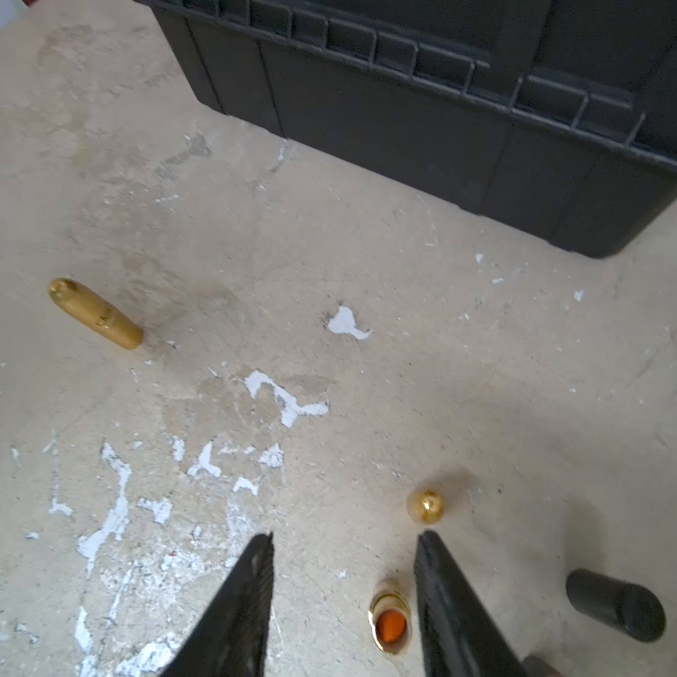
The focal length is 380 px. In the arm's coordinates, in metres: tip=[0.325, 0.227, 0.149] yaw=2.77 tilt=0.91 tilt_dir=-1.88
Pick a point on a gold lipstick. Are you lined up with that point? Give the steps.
Gold lipstick: at (390, 624)
Where the gripper would land if lowered straight down: (360, 542)
Error right in the picture ≈ 0.014 m
Error up in the picture ≈ -0.027 m
Picture right, in the arm's axes = (cos(yaw), sin(yaw)) = (cos(2.77), sin(2.77)) = (-0.932, 0.363)
Picture up, in the arm's axes = (-sin(yaw), cos(yaw)) = (-0.363, -0.932)
Move = error right * picture right + error up * picture up = 0.014 * (-0.932, 0.363) + (-0.027) * (-0.363, -0.932) = (-0.003, 0.030) m
New position = tip + move = (0.325, 0.227) + (-0.003, 0.030) = (0.322, 0.257) m
Length of the move = sqrt((-0.003)^2 + 0.030^2) = 0.030 m
Lined up (within 0.02 m)? 0.030 >= 0.02, so no
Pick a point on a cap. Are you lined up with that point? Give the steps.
Cap: at (428, 506)
Where the gripper would land if lowered straight down: (360, 542)
Error right in the picture ≈ 0.035 m
Error up in the picture ≈ 0.017 m
Picture right, in the arm's axes = (cos(yaw), sin(yaw)) = (cos(2.77), sin(2.77)) = (-0.932, 0.363)
Picture up, in the arm's axes = (-sin(yaw), cos(yaw)) = (-0.363, -0.932)
Move = error right * picture right + error up * picture up = 0.035 * (-0.932, 0.363) + 0.017 * (-0.363, -0.932) = (-0.039, -0.003) m
New position = tip + move = (0.325, 0.227) + (-0.039, -0.003) = (0.286, 0.224) m
Length of the move = sqrt((-0.039)^2 + (-0.003)^2) = 0.039 m
Lined up (within 0.02 m)? 0.039 >= 0.02, so no
